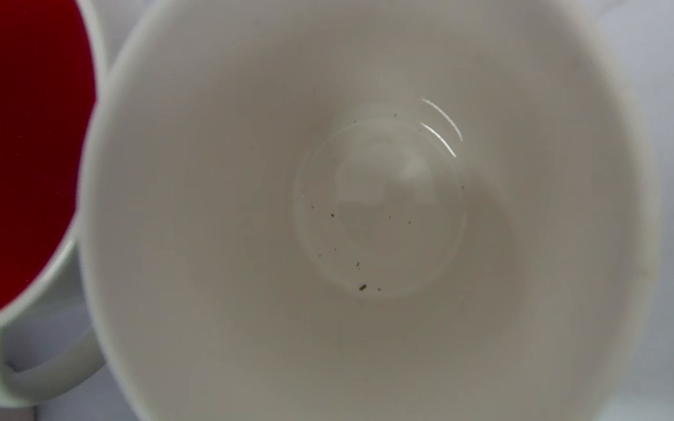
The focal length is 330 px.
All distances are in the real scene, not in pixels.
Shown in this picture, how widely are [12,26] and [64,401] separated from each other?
154mm

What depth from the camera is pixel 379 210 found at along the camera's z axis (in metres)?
0.125

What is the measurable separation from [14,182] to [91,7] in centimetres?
8.5

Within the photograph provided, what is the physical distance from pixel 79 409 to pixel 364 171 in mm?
168

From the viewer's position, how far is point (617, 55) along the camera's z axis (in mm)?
114

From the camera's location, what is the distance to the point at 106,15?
0.062 metres

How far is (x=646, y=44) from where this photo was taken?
0.366 ft

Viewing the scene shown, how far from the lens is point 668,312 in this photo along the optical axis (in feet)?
0.376

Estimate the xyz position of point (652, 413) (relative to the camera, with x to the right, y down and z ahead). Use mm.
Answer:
(119, 72, 117)

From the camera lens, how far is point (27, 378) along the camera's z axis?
0.100 m

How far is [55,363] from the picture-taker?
108 millimetres

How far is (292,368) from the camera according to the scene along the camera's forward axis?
0.264 feet

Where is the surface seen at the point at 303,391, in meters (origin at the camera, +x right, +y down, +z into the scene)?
(-0.007, 0.038, 0.076)

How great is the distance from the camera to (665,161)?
0.112 meters

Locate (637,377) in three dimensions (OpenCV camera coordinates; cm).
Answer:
(11.4, 5.9, 11.8)

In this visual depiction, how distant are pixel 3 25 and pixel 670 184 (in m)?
0.217
